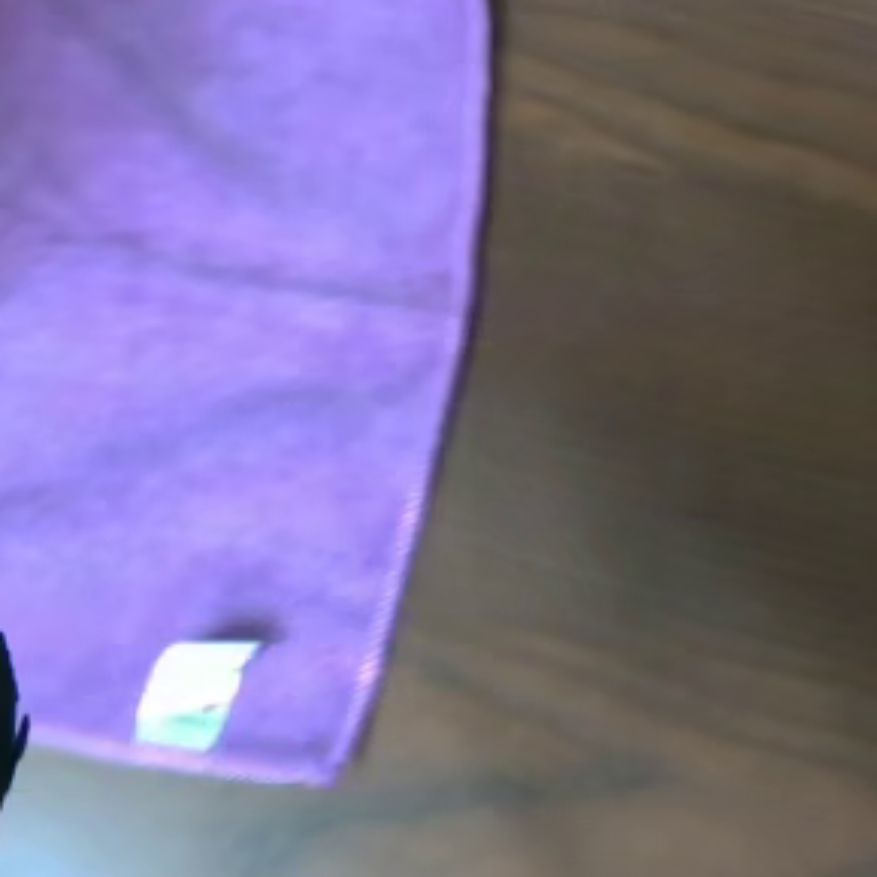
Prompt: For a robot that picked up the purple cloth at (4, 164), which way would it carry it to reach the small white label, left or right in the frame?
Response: right

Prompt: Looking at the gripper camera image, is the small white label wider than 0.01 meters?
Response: yes

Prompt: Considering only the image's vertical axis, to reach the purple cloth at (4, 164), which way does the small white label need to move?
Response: up

